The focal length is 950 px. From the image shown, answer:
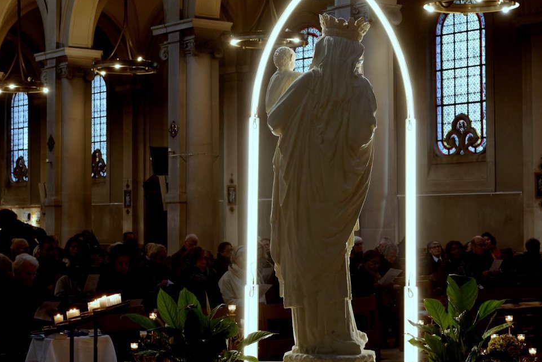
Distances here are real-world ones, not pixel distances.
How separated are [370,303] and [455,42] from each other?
37.2ft

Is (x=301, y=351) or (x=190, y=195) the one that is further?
(x=190, y=195)

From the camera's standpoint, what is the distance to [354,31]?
20.8 feet

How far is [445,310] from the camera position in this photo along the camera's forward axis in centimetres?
587

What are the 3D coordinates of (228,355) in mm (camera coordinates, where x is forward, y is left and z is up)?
(5944, 264, -1086)

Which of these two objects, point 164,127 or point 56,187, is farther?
point 164,127

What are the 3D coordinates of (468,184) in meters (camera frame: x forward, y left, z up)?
(19.81, -4.10, -0.07)

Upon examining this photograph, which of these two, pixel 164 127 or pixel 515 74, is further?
pixel 164 127

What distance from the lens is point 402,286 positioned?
11.3 meters

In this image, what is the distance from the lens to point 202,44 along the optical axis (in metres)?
18.2

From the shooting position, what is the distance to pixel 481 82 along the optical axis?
19.8 meters

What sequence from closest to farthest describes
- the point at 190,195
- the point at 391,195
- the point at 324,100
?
the point at 324,100 < the point at 391,195 < the point at 190,195

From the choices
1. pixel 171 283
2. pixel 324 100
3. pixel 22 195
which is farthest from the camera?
pixel 22 195

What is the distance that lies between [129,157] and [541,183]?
42.6 feet

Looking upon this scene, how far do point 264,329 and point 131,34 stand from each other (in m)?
18.3

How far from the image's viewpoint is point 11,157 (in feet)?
108

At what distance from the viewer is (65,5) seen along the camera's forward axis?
21522 mm

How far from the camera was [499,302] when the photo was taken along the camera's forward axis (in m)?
5.84

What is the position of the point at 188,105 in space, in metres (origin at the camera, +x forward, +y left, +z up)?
(18.32, 1.59, 1.45)

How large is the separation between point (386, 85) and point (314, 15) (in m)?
8.91

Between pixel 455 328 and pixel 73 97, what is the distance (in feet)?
55.9

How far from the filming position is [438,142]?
67.1ft

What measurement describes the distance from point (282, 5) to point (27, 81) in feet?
21.7
